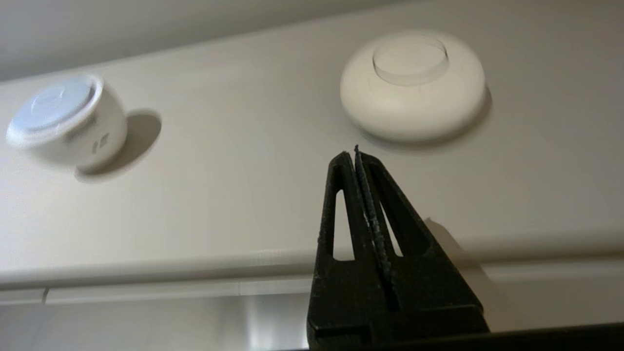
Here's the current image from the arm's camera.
What distance separates the spot at pixel 413,110 from the spot at pixel 568,242? (Unit: millimeters)
Answer: about 127 mm
In this picture, how far from the camera is the spot at pixel 503,242? (Unit: millimeters)
Answer: about 195 mm
Guess how far the spot at pixel 568,242 is from the lens. (Unit: millimeters)
Answer: about 190 mm
Find the distance between the spot at pixel 413,110 and the camera. (Unit: millimeters)
Answer: about 228 mm
